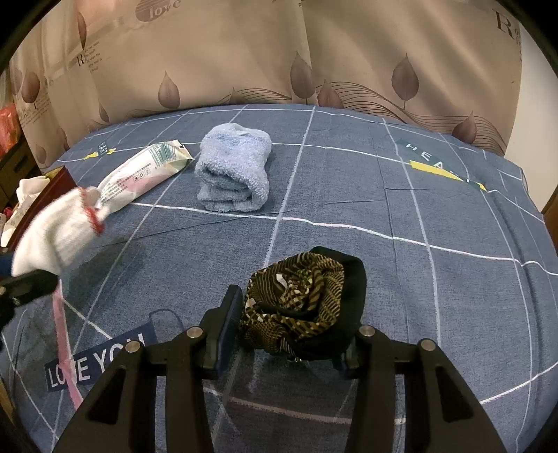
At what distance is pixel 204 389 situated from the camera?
0.088m

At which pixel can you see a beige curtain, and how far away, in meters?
[244, 52], 0.270 meters

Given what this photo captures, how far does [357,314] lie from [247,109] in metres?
0.365

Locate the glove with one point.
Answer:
(56,230)

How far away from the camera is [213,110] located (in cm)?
34.4

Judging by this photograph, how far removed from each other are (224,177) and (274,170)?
7.0cm

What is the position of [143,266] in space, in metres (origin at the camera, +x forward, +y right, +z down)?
(0.139, -0.101, 0.022)

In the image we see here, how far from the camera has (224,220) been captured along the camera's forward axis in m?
0.163

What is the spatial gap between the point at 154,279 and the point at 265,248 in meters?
0.083

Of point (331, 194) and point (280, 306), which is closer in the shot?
point (280, 306)

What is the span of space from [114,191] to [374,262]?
0.237 m

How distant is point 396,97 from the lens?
282 mm

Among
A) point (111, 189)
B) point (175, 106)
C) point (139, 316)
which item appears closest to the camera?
point (139, 316)

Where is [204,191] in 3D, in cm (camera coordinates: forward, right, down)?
(16.2, -5.9, -3.6)

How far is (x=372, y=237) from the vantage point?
14.8 centimetres

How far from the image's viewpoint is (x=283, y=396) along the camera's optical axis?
0.283ft

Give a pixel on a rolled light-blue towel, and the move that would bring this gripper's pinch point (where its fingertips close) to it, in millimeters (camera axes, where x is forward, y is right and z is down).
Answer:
[237, 171], offset (13, -29, -82)

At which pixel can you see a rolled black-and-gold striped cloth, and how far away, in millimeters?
(300, 296), 87 millimeters

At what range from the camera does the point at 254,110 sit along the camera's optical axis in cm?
32.1

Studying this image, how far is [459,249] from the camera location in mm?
135

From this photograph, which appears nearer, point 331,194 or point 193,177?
point 331,194
